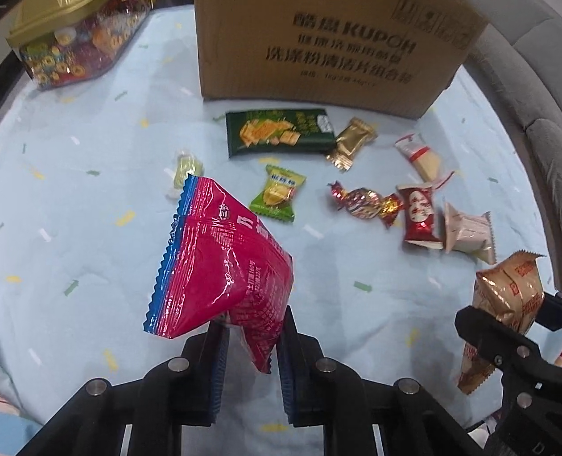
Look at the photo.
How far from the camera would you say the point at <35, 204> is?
Around 16.1cm.
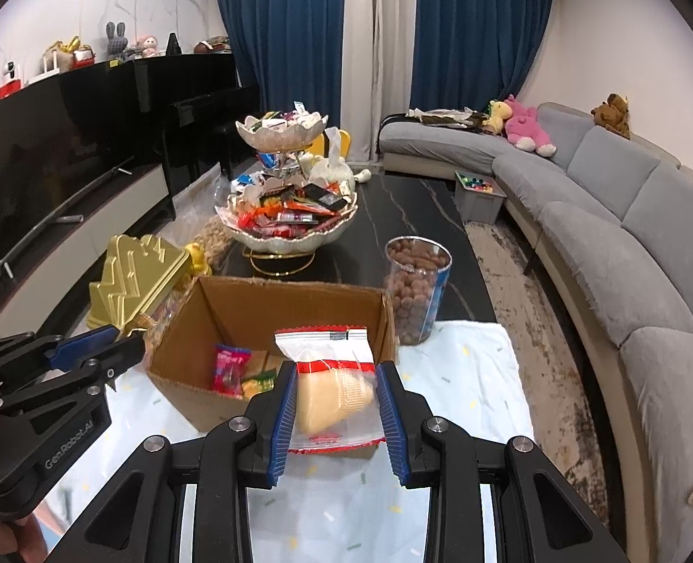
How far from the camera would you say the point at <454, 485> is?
Around 5.4cm.
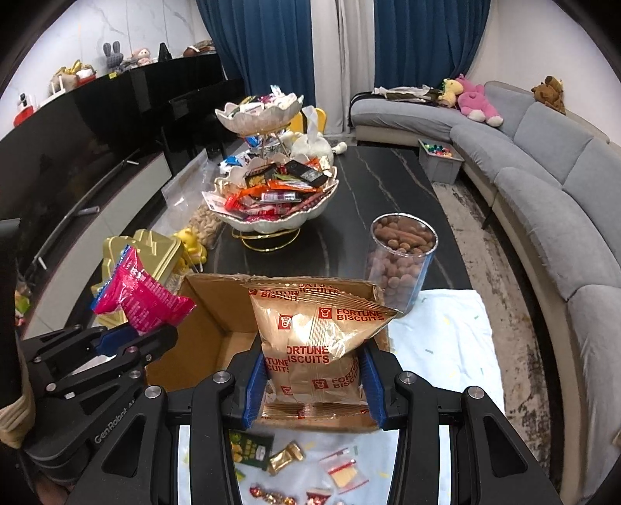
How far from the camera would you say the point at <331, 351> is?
Around 8.7cm.
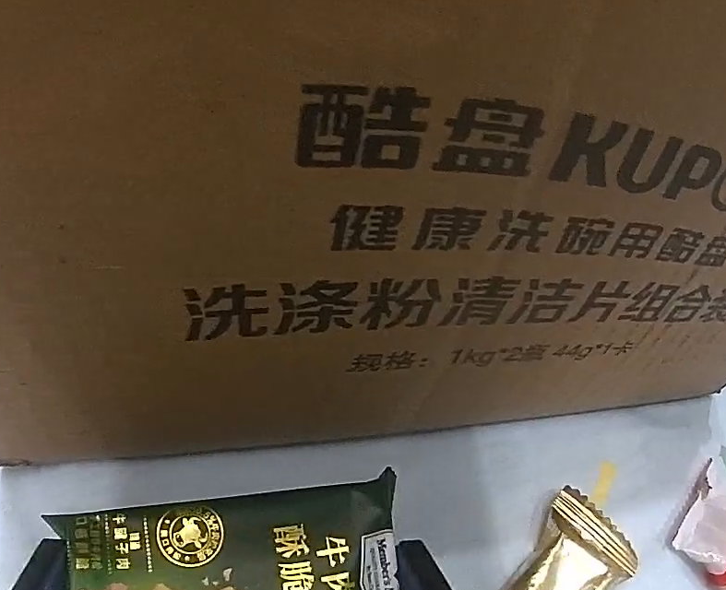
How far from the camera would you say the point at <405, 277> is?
Around 9.2cm.
